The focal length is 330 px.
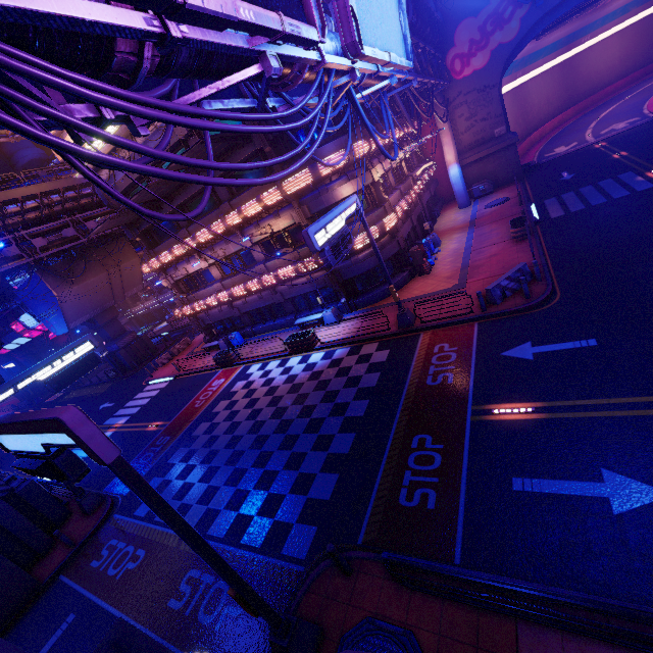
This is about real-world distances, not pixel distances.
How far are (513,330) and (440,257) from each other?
11.8 m

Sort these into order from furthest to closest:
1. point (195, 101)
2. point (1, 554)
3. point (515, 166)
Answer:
1. point (515, 166)
2. point (1, 554)
3. point (195, 101)

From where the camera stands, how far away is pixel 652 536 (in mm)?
6383

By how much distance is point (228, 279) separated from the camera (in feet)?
86.0

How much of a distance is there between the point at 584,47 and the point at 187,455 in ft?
240

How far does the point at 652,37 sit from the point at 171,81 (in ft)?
255

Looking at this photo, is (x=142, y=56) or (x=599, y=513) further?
(x=599, y=513)

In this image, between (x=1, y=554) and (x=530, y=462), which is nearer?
(x=530, y=462)

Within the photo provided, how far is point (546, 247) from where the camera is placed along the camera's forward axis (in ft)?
60.3

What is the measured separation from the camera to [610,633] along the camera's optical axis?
5.47 m

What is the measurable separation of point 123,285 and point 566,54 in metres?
69.5

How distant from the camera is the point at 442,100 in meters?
30.8

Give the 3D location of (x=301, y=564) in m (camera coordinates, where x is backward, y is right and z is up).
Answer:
(-9.15, -0.70, -6.68)

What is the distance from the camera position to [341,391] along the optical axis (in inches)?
612

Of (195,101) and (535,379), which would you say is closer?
(195,101)

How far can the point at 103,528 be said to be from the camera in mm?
14938

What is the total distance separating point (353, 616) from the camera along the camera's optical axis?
7.35 meters

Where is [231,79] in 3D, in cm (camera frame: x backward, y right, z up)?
(-598, -175, 453)

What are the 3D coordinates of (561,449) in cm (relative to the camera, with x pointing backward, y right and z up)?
(-858, 618, -323)

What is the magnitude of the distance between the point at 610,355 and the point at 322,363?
1255cm

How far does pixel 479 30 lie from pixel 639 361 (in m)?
33.0

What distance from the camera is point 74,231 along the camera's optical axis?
3153 centimetres

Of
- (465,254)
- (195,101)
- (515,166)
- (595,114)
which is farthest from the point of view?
(595,114)
